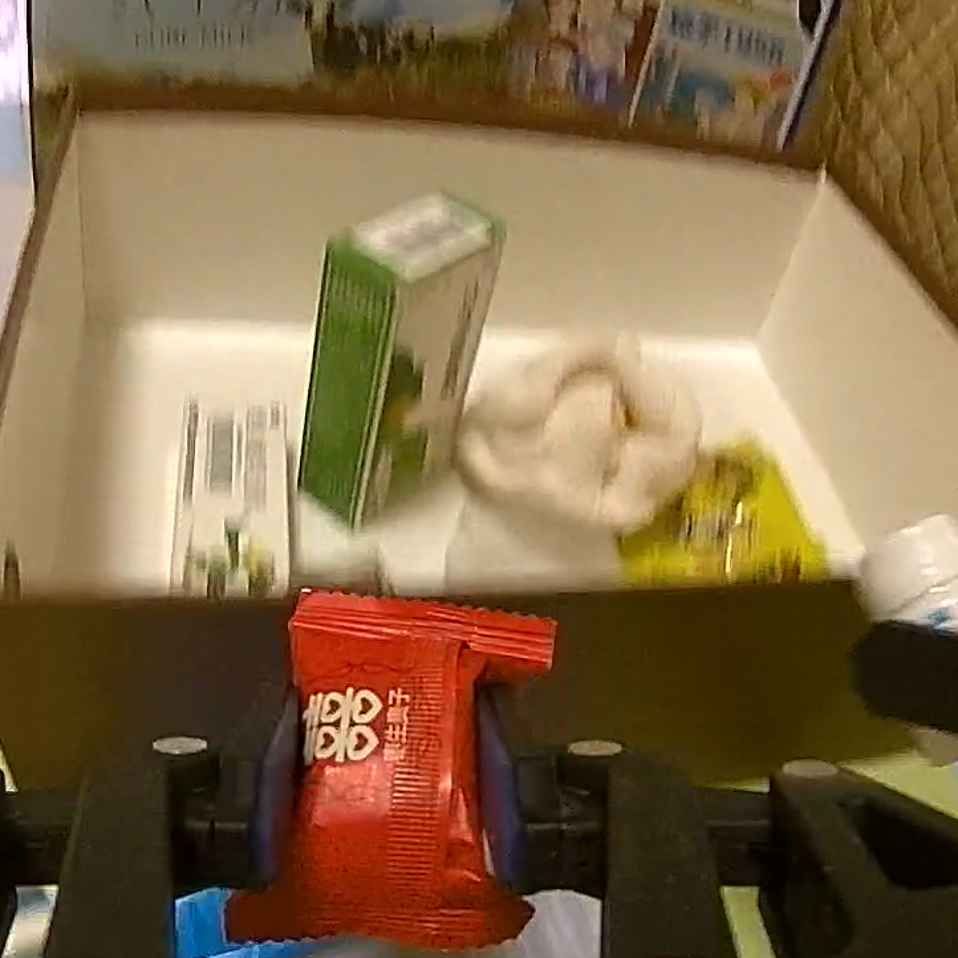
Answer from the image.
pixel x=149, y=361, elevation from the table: 0 cm
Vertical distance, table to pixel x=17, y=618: 11 cm
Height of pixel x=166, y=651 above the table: 10 cm
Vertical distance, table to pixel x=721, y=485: 2 cm
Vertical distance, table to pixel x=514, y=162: 9 cm
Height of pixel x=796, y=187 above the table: 10 cm
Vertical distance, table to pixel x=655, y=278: 4 cm
